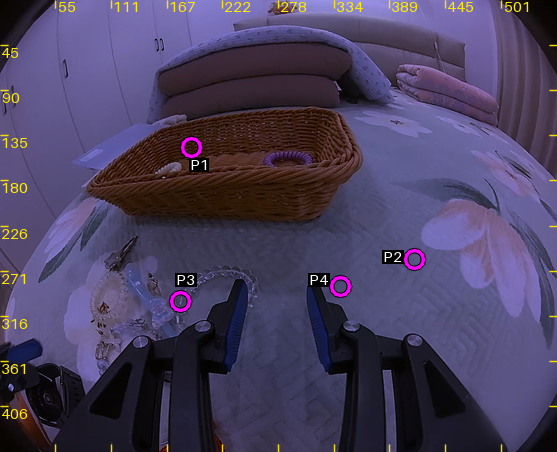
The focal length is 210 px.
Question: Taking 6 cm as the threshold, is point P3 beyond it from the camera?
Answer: Yes

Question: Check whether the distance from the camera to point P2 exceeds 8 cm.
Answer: Yes

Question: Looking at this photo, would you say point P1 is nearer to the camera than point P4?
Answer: No

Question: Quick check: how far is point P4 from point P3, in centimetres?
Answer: 11.3 cm

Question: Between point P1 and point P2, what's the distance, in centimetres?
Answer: 32.3 cm

